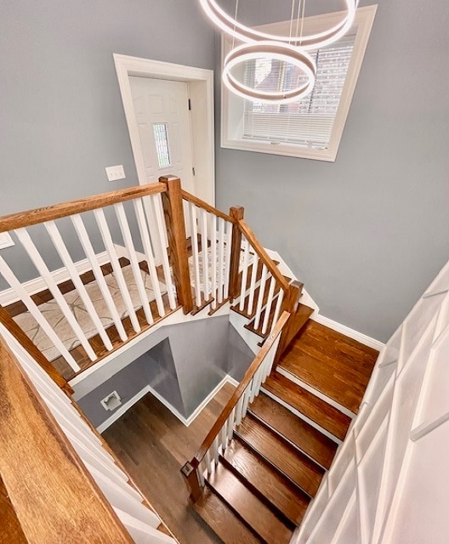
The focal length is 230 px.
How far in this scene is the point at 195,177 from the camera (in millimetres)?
2986

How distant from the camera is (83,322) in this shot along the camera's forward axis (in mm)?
1604

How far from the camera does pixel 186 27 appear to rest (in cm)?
207

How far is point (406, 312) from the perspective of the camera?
7.06 ft

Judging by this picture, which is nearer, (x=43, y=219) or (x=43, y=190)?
(x=43, y=219)

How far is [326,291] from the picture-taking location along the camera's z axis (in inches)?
102

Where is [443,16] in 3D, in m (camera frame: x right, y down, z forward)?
(1.36, -1.58, 1.40)

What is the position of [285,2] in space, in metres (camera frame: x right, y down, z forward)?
(0.50, -2.21, 1.85)

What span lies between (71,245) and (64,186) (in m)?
0.51

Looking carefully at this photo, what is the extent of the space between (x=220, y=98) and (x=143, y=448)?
3.98 metres

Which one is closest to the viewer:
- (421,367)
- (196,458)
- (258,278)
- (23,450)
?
(23,450)

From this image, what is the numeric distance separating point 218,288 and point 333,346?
1.44 m

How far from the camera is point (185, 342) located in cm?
212

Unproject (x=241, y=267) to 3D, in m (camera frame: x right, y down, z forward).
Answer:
(0.20, -0.06, 2.76)

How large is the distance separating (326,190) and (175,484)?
3.25m

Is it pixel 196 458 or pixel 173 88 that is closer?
pixel 196 458

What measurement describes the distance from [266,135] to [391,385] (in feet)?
8.22

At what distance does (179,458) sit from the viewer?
2436 millimetres

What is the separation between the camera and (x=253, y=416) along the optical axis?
6.70 feet

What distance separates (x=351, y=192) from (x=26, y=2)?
2.62 metres

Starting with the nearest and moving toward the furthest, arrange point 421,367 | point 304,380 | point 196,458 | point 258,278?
1. point 421,367
2. point 196,458
3. point 304,380
4. point 258,278

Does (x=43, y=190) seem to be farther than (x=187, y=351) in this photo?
No

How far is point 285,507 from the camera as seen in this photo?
5.45 ft
